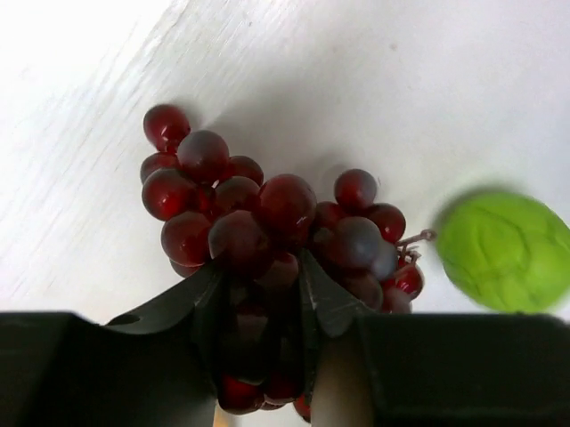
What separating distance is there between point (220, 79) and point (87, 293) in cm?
14.9

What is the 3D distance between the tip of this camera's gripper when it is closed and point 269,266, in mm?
30

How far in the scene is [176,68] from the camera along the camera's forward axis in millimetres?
156

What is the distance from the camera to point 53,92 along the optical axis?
153 millimetres

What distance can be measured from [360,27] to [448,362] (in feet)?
0.539

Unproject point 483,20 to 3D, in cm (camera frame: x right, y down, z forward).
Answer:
(9.8, -9.4, 16.6)

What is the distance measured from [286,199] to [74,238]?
13.7 cm

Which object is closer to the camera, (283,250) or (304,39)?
(283,250)

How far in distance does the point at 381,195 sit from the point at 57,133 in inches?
6.80

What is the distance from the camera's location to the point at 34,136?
161 millimetres

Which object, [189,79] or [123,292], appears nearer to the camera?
[189,79]

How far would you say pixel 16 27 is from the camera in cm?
13.9

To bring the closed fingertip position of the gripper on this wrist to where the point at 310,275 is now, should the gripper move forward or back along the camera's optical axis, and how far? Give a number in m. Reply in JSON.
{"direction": "back", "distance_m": 0.039}

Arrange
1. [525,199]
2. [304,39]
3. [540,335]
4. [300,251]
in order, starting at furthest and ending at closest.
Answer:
[525,199]
[304,39]
[300,251]
[540,335]

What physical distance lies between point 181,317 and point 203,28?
0.418ft

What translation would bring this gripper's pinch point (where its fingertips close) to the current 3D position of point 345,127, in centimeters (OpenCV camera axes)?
(4.0, -6.3, 3.3)

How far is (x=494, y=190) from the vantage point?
21.8 cm

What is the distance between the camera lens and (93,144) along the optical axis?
6.57 inches

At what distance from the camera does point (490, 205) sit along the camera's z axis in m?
0.196

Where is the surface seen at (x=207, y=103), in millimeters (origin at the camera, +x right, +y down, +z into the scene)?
(-34, -54, 166)

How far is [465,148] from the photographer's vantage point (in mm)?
200

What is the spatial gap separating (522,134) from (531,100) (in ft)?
0.063

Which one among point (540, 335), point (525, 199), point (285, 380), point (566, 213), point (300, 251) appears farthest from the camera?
point (566, 213)

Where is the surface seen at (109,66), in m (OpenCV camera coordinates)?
(-0.074, -0.066, 0.151)

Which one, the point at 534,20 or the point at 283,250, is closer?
the point at 283,250

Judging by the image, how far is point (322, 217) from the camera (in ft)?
0.501

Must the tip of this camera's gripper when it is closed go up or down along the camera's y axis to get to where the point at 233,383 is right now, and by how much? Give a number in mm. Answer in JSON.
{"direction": "down", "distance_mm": 34}
